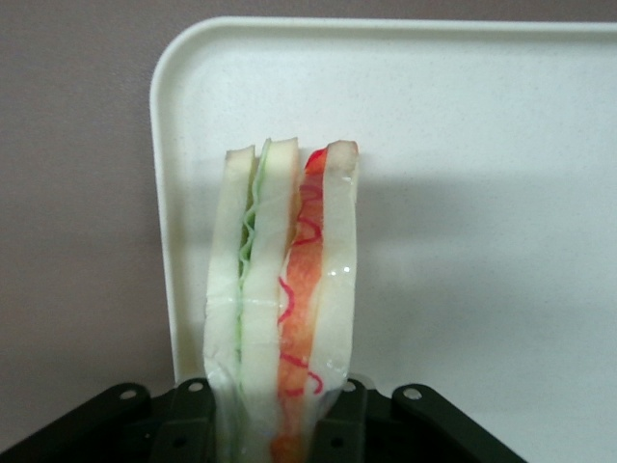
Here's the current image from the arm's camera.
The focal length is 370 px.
Operator: Point to the sandwich, then give the depth in inches.
Robot: (x=283, y=310), 4.4 inches
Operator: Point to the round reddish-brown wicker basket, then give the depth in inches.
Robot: I don't see any round reddish-brown wicker basket in this image.
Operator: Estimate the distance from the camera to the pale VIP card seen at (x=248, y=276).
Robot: No pale VIP card in view, so I can't say.
